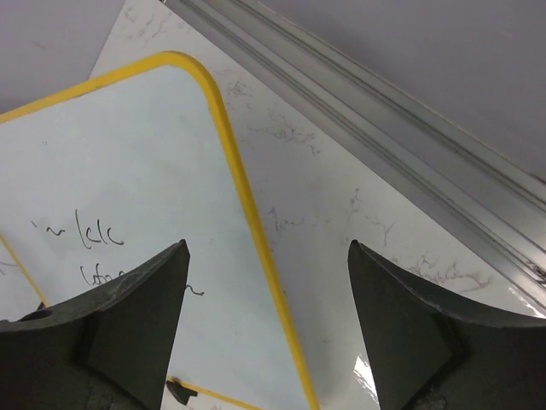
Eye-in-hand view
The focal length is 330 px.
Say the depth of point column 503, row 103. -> 23.8 centimeters.
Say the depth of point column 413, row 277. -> 10.3 centimeters.
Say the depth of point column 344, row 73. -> 32.2 centimeters.
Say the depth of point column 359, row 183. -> 27.6 centimeters.
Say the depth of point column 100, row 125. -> 19.8 centimeters.
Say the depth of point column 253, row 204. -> 17.7 centimeters.
